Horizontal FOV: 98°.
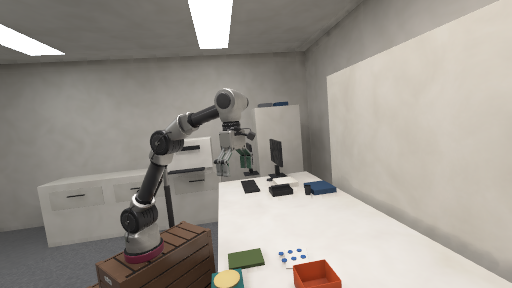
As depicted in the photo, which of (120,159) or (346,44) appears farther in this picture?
(120,159)

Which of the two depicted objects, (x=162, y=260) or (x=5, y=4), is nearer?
(x=162, y=260)

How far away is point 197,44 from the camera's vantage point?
3.45 metres

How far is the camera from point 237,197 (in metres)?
2.18

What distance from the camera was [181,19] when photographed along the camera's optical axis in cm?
260.1

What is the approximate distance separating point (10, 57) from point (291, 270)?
4763mm

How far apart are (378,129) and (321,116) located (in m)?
2.26

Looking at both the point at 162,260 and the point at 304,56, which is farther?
the point at 304,56

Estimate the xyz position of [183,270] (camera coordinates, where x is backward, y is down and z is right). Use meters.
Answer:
(-1.160, 0.653, -0.375)

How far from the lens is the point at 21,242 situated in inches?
129.37

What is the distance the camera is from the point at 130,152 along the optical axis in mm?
3957

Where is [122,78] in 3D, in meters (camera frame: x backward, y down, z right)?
(-3.833, -1.118, -2.279)

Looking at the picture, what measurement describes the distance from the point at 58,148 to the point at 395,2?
5.11 metres

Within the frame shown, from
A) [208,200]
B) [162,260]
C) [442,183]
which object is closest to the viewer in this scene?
[162,260]

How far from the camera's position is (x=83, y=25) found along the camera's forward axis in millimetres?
2536

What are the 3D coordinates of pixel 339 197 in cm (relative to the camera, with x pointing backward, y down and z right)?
(-194.3, 46.3, 72.3)

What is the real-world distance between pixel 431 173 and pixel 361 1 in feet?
7.28

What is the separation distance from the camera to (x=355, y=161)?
1.97 meters

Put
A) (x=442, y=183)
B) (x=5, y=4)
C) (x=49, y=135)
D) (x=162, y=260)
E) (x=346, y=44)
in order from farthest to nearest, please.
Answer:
(x=49, y=135)
(x=346, y=44)
(x=5, y=4)
(x=442, y=183)
(x=162, y=260)

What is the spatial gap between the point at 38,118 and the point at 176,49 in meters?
2.55

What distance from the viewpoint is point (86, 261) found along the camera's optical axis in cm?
263.8

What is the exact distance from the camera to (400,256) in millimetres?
1101

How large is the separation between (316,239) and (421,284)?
1.686 ft
